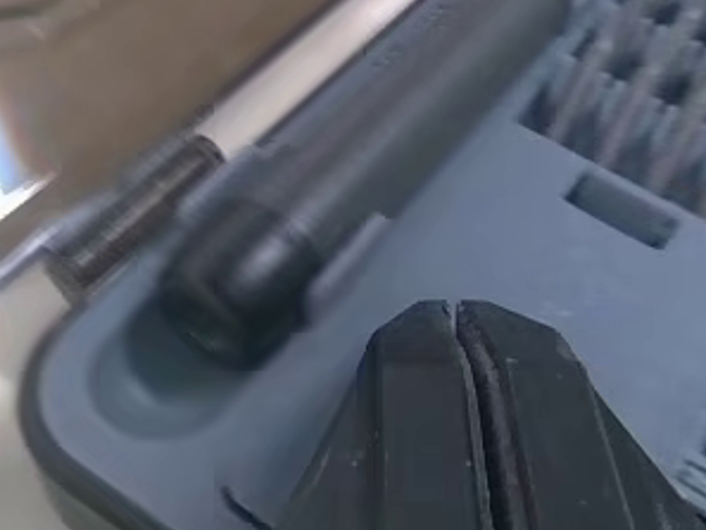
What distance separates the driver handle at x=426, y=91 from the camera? 0.127 m.
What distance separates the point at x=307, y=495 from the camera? 0.069 m.
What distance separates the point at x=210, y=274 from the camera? 0.106 m.
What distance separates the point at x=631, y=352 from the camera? 0.110 m.
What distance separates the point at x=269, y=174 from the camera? 0.114 m.
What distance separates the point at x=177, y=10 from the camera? 0.131 m.
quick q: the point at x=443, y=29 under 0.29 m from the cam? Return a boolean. True
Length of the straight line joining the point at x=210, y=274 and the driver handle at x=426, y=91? 0.042 m.
